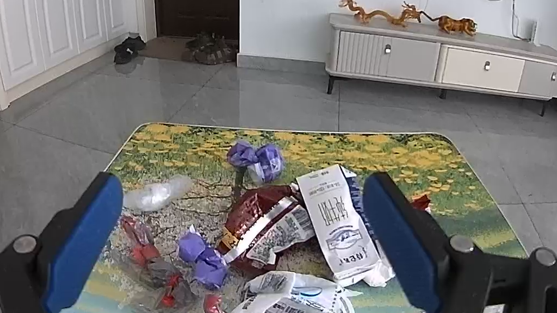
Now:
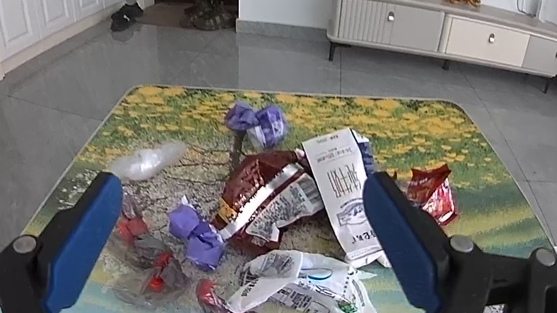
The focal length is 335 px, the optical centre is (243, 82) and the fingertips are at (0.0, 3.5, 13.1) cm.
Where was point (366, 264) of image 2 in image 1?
[353, 283]
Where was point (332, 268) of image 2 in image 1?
[322, 286]
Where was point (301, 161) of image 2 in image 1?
[295, 194]
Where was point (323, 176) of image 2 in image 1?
[314, 207]
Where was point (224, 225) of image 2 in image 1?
[227, 251]
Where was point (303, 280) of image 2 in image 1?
[296, 296]
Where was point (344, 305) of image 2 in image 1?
out of view
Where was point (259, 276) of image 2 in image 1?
[258, 293]
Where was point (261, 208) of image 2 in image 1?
[260, 236]
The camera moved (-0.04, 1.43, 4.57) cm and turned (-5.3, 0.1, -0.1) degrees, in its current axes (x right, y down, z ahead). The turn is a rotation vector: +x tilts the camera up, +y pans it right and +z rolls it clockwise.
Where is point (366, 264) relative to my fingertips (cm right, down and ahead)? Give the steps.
Match in image 1: (353, 283)
Lens distortion: too large to triangulate
Depth by eye ≈ 25.7 cm
Right of the camera ≈ 11.3 cm
Down from the camera ≈ 16.6 cm
From the fingertips = (right, down, depth) − fingertips = (11.3, 16.6, 25.7) − (0.0, 3.5, 13.1) = (11.3, 13.1, 12.6) cm
If I closed now, would that point be between the fingertips? no
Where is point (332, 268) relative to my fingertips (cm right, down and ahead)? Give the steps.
Match in image 1: (322, 286)
Lens distortion: too large to triangulate
Depth by eye ≈ 24.3 cm
Right of the camera ≈ 7.5 cm
Down from the camera ≈ 15.7 cm
From the fingertips = (right, down, depth) − fingertips = (7.5, 15.7, 24.3) − (0.0, 3.5, 13.1) = (7.5, 12.2, 11.2) cm
If I closed now, would that point be between the fingertips? no
